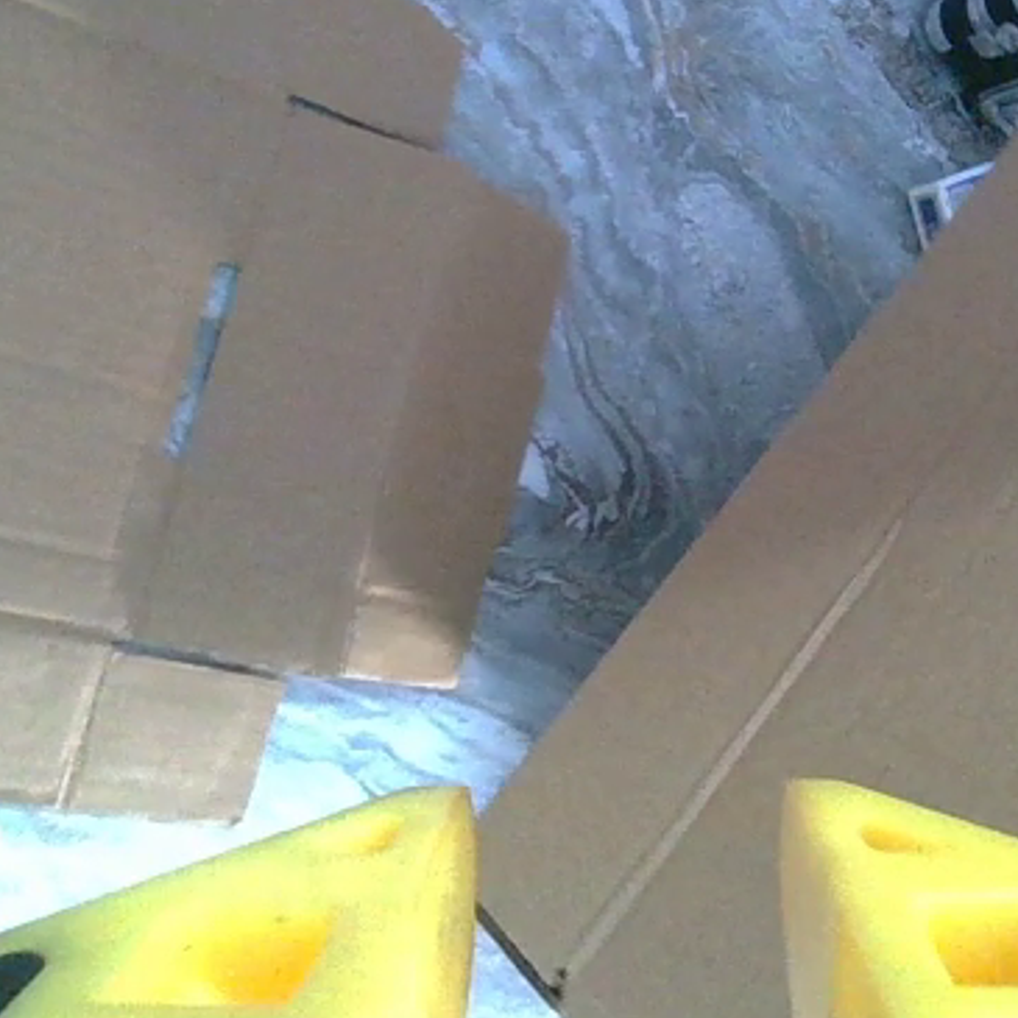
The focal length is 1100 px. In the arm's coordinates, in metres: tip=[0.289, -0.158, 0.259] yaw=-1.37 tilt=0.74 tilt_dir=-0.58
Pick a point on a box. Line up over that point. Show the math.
Box: pixel (46, 107)
Going straight down, the gripper lands at: (150, 601)
Gap right in the image ~ -0.029 m
Gap up in the image ~ 0.133 m
Image right, in the arm's axes = (cos(yaw), sin(yaw)) = (cos(-1.37), sin(-1.37)) = (0.199, -0.980)
Image up, in the arm's axes = (-sin(yaw), cos(yaw)) = (0.980, 0.199)
Move = gap right * image right + gap up * image up = -0.029 * (0.199, -0.980) + 0.133 * (0.980, 0.199) = (0.125, 0.055) m
Goal = tip + move = (0.289, -0.158) + (0.125, 0.055) = (0.414, -0.103) m
Distance to move = sqrt(0.125**2 + 0.055**2) = 0.137 m
Lined up to begin with (within 0.02 m)? 0.137 >= 0.02, so no
